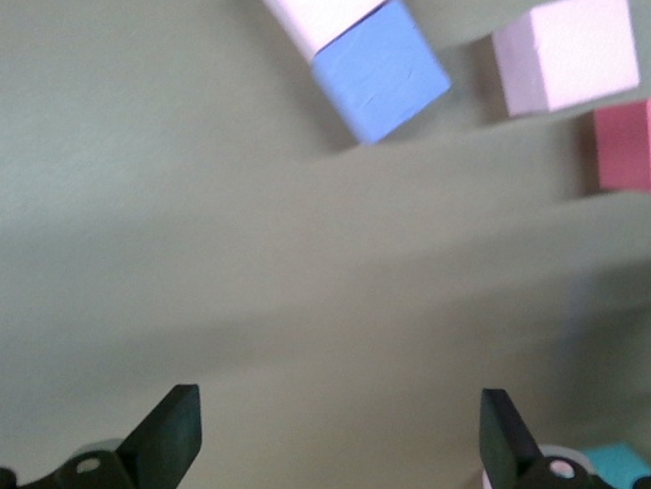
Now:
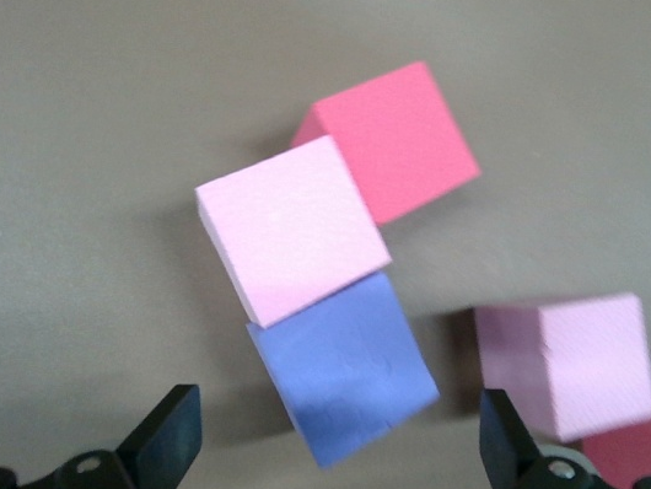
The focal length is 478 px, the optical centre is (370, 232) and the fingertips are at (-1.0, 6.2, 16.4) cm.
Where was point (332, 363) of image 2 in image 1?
[369, 71]
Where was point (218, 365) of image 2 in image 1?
[299, 106]
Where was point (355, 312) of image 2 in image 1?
[380, 32]
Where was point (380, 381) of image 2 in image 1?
[406, 80]
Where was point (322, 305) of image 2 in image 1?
[355, 30]
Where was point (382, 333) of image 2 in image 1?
[403, 45]
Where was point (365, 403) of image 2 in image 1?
[397, 97]
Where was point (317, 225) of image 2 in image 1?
out of view
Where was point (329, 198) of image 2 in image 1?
out of view
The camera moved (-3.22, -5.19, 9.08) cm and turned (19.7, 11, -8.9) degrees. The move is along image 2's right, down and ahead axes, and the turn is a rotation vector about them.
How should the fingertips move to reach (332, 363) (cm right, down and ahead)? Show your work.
In image 1: (369, 71)
Lens distortion: small
Without the rotation = (369, 71) rotated by (-19.7, -11, 8.9) degrees = (290, 234)
Shift in y = 234 - 363 = -129 px
Pixels from centre = 234 - 232 = 2 px
Depth = (focal length * move down - pixels from centre * move ahead) / shift = (478 * (-5.19) - 2 * 9.08) / (-129) = (-2480.82 - 18.16) / (-129) = -2498.98 / (-129) = 19.4 cm
Right of the camera = (x - centre x) * depth / focal length = (332 - 370) * 19.4 / 478 = -1.5 cm
Down from the camera = (y - centre y) * depth / focal length = (363 - 232) * 19.4 / 478 = 5.3 cm
From the fingertips = (right, down, depth) - fingertips = (-1.5, 5.3, 19.4) - (-1.0, 6.2, 16.4) = (-0.5, -0.9, 3.0) cm
Would closing now pinch that exact spot? no
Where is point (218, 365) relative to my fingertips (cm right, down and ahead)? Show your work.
In image 1: (299, 106)
Lens distortion: small
Without the rotation = (299, 106) rotated by (-19.7, -11, 8.9) degrees = (213, 254)
Shift in y = 254 - 365 = -111 px
Pixels from centre = 254 - 232 = 22 px
Depth = (focal length * move down - pixels from centre * move ahead) / shift = (478 * (-5.19) - 22 * 9.08) / (-111) = (-2480.82 - 199.76) / (-111) = -2680.58 / (-111) = 24.1 cm
Right of the camera = (x - centre x) * depth / focal length = (218 - 370) * 24.1 / 478 = -7.7 cm
Down from the camera = (y - centre y) * depth / focal length = (365 - 232) * 24.1 / 478 = 6.7 cm
From the fingertips = (right, down, depth) - fingertips = (-7.7, 6.7, 24.1) - (-1.0, 6.2, 16.4) = (-6.7, 0.5, 7.7) cm
Would closing now pinch that exact spot? no
